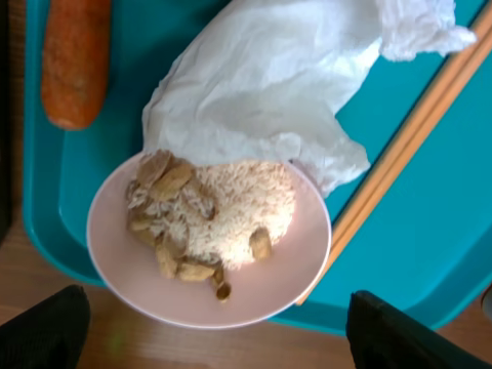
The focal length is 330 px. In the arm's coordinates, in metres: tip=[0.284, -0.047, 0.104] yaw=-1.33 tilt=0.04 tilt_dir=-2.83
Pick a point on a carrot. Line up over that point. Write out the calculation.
Carrot: pixel (76, 49)
Where the gripper would land: (217, 167)
Error right in the picture ≈ -0.060 m
Error up in the picture ≈ 0.059 m
Picture right, in the arm's axes = (cos(yaw), sin(yaw)) = (cos(-1.33), sin(-1.33)) = (0.238, -0.971)
Picture up, in the arm's axes = (-sin(yaw), cos(yaw)) = (0.971, 0.238)
Move = error right · picture right + error up · picture up = -0.060 · (0.238, -0.971) + 0.059 · (0.971, 0.238) = (0.043, 0.072) m
New position = tip + move = (0.284, -0.047) + (0.043, 0.072) = (0.327, 0.025) m
Length of the move = √(0.043² + 0.072²) = 0.084 m
Lined up to begin with (within 0.02 m)? 0.084 ≥ 0.02, so no
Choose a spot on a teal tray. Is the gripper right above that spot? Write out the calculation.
Teal tray: pixel (458, 216)
Where the gripper would land: (217, 167)
Error right in the picture ≈ 0.155 m
Error up in the picture ≈ -0.043 m
Picture right, in the arm's axes = (cos(yaw), sin(yaw)) = (cos(-1.33), sin(-1.33)) = (0.238, -0.971)
Picture up, in the arm's axes = (-sin(yaw), cos(yaw)) = (0.971, 0.238)
Move = error right · picture right + error up · picture up = 0.155 · (0.238, -0.971) + (-0.043) · (0.971, 0.238) = (-0.005, -0.161) m
New position = tip + move = (0.284, -0.047) + (-0.005, -0.161) = (0.279, -0.208) m
Length of the move = √((-0.005)² + (-0.161)²) = 0.161 m
Lined up (within 0.02 m)? 0.161 ≥ 0.02, so no
